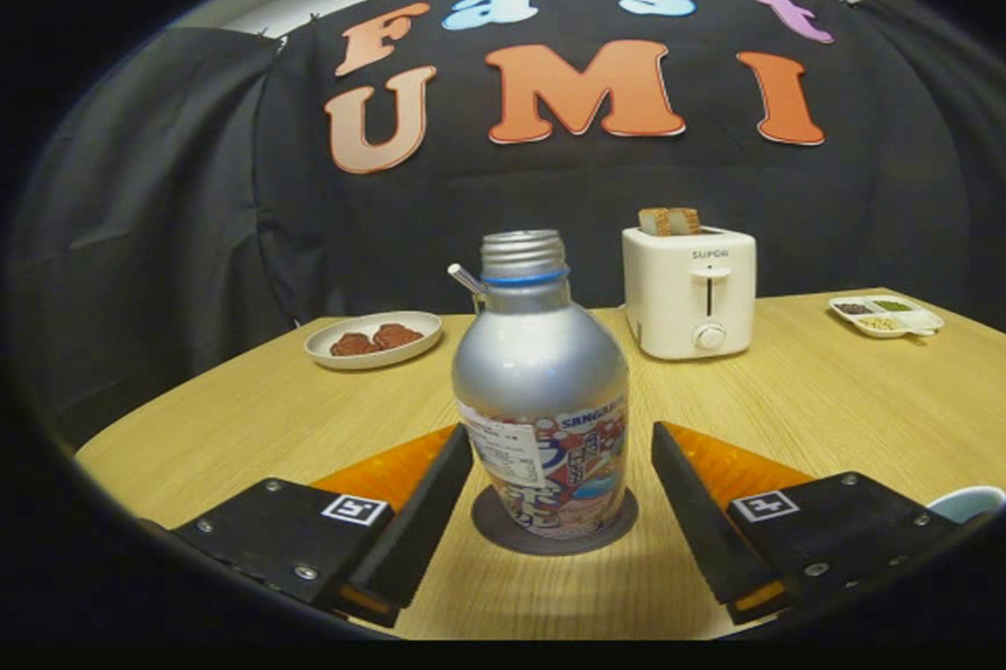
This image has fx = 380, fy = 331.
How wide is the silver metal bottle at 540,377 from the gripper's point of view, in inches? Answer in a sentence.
Edge to edge, the silver metal bottle at 540,377 spans 2.6 inches.

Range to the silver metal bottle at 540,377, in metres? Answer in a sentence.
Measured from the camera, the silver metal bottle at 540,377 is 0.128 metres away.

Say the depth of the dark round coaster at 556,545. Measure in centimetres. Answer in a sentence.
The dark round coaster at 556,545 is at a depth of 16.2 centimetres.

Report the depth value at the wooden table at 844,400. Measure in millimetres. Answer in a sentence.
From where the picture was taken, the wooden table at 844,400 is about 256 millimetres away.

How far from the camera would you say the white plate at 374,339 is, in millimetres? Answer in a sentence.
Relative to the camera, the white plate at 374,339 sits at a depth of 538 millimetres.

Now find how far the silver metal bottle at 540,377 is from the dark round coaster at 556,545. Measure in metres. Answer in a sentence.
The vector from the dark round coaster at 556,545 to the silver metal bottle at 540,377 has a length of 0.123 metres.

